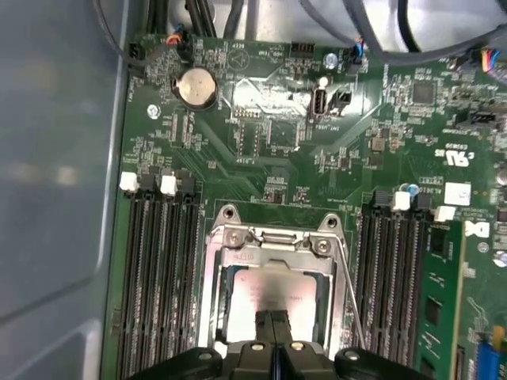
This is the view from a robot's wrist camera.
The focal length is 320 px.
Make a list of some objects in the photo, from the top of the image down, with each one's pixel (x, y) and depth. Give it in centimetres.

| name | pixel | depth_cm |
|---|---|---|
| black cable | [234, 17] | 18.7 |
| black cable | [208, 28] | 18.4 |
| black cable | [405, 30] | 17.5 |
| black cable | [199, 30] | 18.4 |
| black cable | [344, 39] | 14.9 |
| black cable | [160, 50] | 16.1 |
| black cable | [402, 57] | 16.0 |
| green motherboard | [409, 161] | 16.9 |
| black RAM slot | [136, 207] | 16.8 |
| black RAM slot | [188, 237] | 16.9 |
| black RAM slot | [417, 241] | 16.3 |
| black RAM slot | [362, 244] | 16.6 |
| black RAM slot | [167, 296] | 16.9 |

